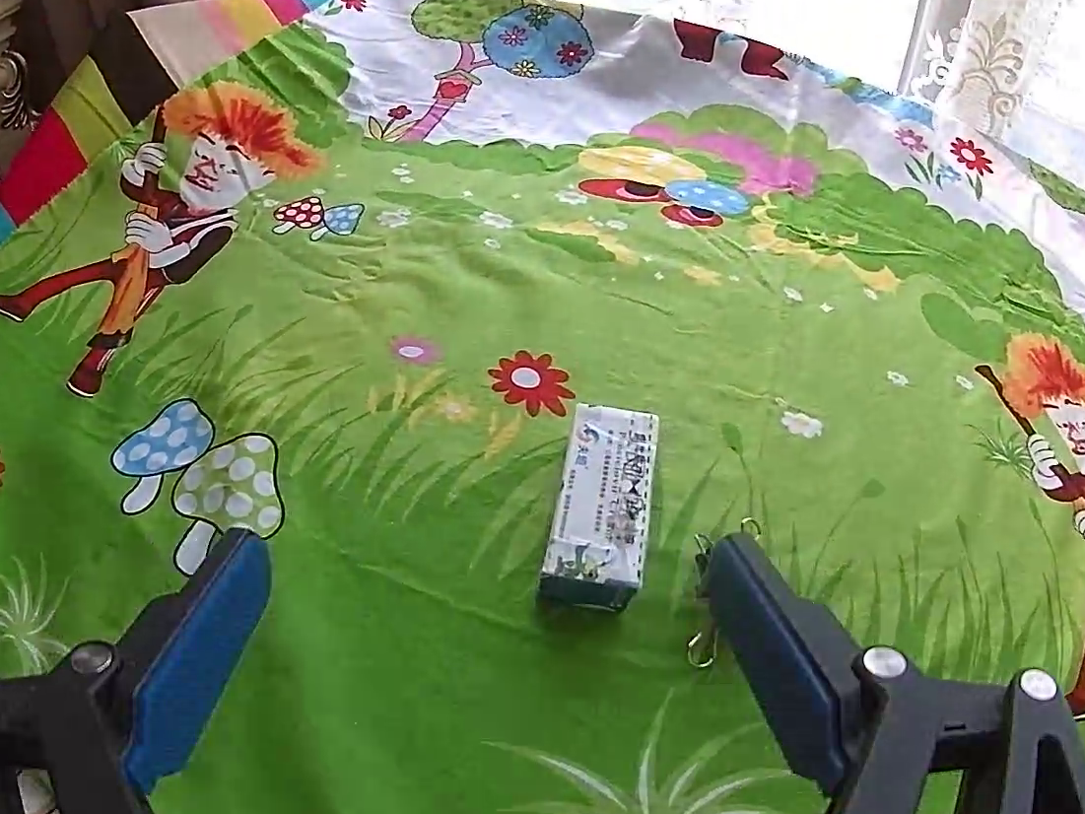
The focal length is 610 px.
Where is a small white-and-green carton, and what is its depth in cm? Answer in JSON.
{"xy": [600, 507], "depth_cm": 20.2}
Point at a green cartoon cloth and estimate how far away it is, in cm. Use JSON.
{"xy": [383, 738], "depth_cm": 17.1}
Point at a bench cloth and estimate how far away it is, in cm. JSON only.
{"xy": [442, 738], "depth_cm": 17.2}
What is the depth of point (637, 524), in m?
0.197
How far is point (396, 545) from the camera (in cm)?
22.0
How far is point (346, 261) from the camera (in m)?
0.335
